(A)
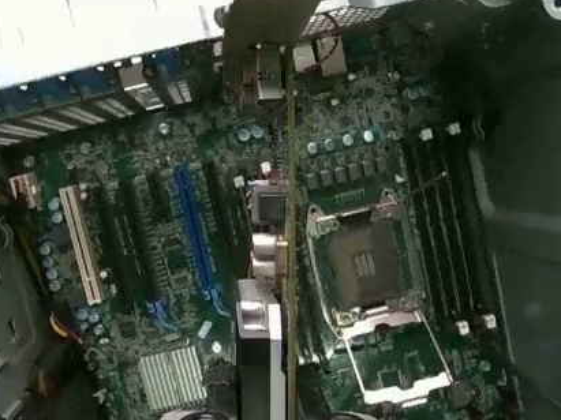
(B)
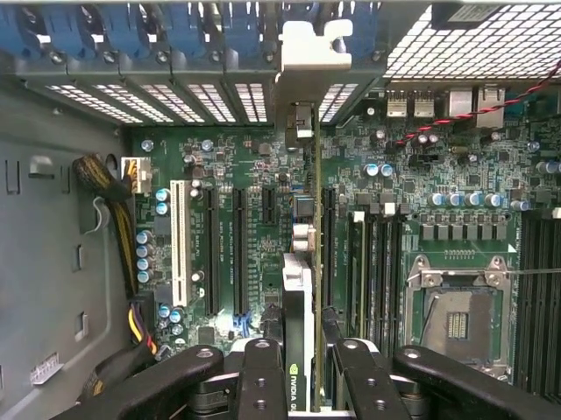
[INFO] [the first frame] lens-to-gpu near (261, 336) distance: 0.14 meters
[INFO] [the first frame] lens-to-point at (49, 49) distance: 0.23 meters
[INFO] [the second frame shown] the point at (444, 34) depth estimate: 0.14 meters
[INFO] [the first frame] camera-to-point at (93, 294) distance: 0.38 meters
